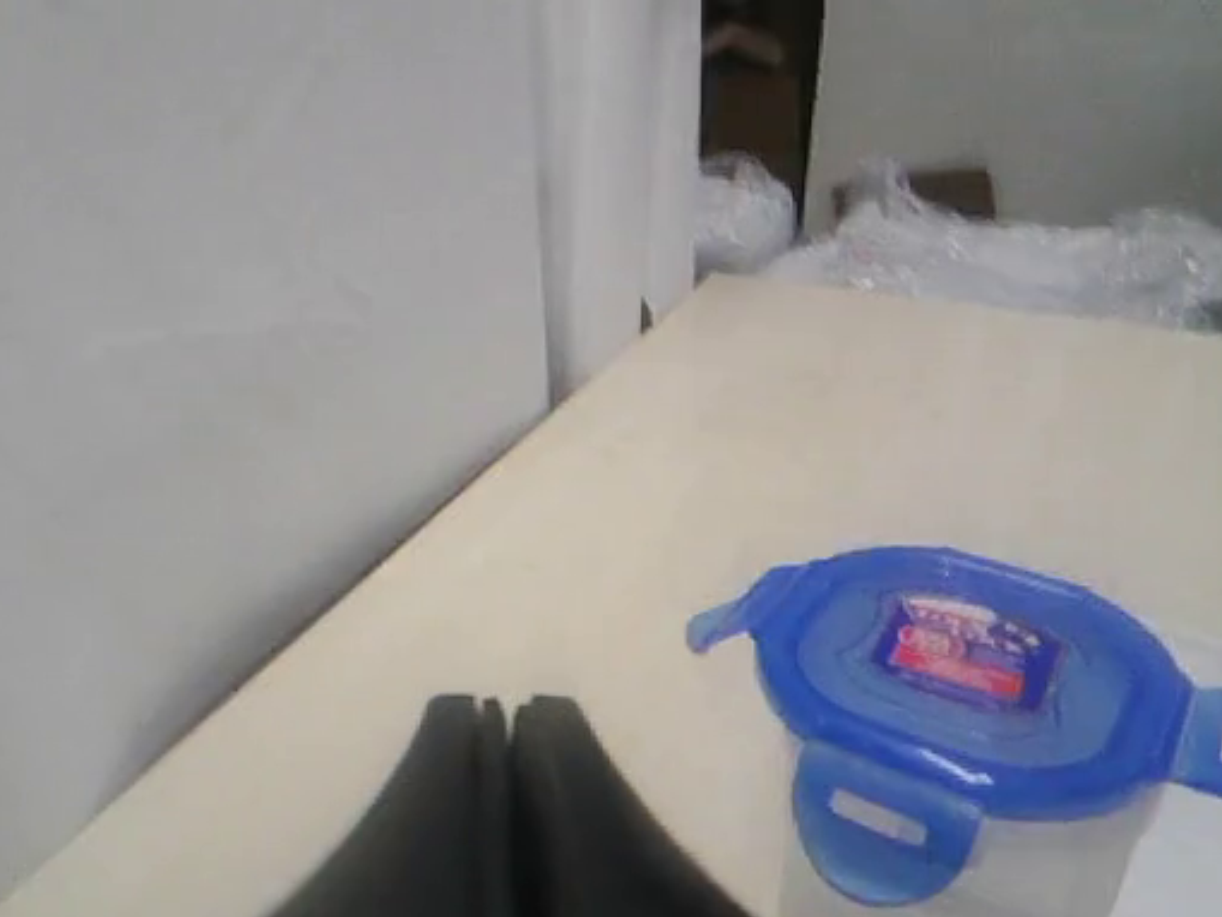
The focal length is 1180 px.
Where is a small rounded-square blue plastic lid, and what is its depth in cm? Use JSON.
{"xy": [987, 678], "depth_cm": 24.7}
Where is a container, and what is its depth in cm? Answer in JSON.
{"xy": [992, 726], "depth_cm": 23.4}
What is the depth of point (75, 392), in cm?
42.9
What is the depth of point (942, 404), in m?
0.748
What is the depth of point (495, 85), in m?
0.636
